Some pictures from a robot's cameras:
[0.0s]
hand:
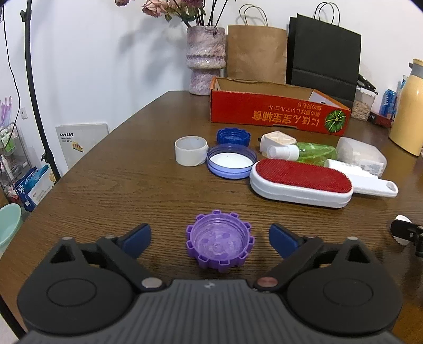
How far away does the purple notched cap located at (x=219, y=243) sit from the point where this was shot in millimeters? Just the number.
148

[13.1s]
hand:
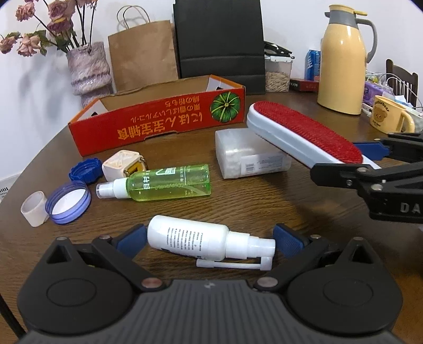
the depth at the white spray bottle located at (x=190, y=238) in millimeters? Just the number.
129

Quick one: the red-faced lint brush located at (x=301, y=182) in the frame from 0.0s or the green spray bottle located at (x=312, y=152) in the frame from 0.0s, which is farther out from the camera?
green spray bottle

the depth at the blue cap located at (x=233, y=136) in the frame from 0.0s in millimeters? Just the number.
310

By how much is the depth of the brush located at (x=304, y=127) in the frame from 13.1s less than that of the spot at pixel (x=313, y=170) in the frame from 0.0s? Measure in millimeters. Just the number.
53

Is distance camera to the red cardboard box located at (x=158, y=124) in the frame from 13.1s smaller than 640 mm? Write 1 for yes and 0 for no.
1

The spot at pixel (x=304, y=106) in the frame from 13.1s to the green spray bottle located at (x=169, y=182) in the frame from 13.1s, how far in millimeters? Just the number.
447

